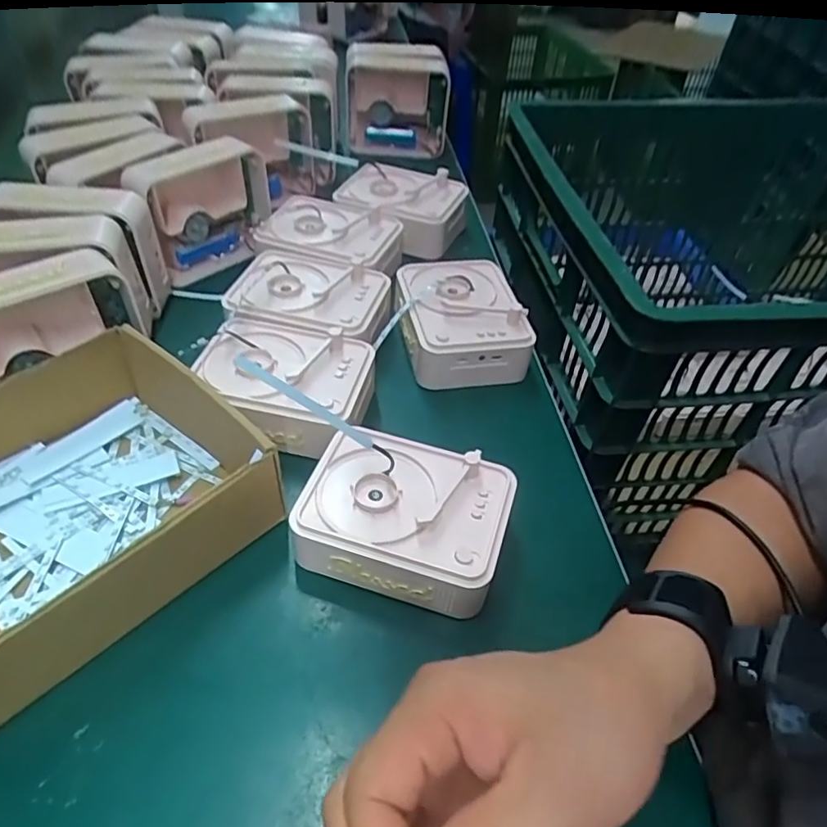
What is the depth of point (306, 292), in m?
0.48
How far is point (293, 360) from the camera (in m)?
0.41
